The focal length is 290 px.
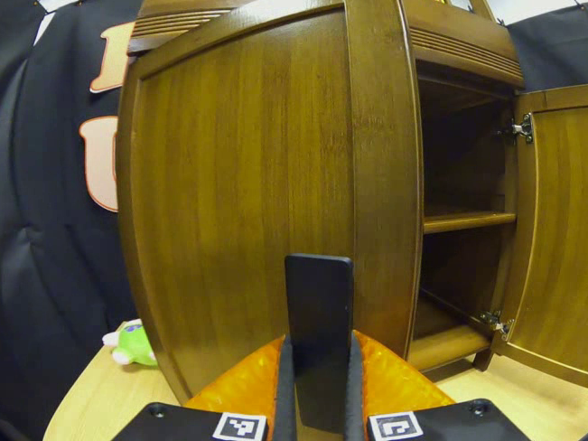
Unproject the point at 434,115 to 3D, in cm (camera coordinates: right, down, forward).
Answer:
(29.5, -25.2, 52.3)

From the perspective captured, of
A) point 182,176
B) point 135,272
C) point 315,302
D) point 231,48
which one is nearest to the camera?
point 315,302

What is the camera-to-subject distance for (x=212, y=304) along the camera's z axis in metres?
0.214

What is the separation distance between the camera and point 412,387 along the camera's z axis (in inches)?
3.13

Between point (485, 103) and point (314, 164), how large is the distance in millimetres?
435

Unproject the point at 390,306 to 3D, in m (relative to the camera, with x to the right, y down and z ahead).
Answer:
(0.046, 0.048, 0.130)

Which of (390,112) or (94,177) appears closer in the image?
(390,112)

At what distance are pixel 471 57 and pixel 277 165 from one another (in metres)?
0.357

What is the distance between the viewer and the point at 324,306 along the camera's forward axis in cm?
11.5

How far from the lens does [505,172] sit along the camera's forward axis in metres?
0.365

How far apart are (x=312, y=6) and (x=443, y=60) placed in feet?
0.818

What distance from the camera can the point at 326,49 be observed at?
0.134 metres

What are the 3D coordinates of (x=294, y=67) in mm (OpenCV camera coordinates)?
(-2, -99, 144)

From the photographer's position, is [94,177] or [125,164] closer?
[125,164]

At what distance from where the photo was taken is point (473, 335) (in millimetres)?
441

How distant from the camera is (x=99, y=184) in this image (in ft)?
2.371

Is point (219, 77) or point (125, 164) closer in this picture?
point (219, 77)

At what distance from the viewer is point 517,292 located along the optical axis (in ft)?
1.159

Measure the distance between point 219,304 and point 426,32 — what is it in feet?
1.389

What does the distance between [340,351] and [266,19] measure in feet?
0.710

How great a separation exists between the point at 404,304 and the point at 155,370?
25.97 inches

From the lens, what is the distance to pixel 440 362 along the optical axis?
39.6 centimetres

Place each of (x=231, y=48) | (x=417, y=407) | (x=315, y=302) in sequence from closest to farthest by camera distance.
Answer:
(x=417, y=407), (x=315, y=302), (x=231, y=48)
